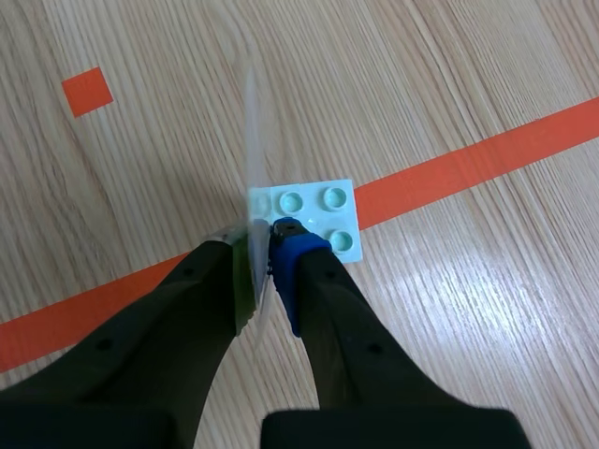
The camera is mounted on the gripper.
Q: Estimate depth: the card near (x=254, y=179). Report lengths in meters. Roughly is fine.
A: 0.17 metres
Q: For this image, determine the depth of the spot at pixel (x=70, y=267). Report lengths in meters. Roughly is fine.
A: 0.17 metres
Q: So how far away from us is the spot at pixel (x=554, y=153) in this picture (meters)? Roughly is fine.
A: 0.19 metres
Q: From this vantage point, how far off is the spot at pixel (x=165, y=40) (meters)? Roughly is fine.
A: 0.19 metres
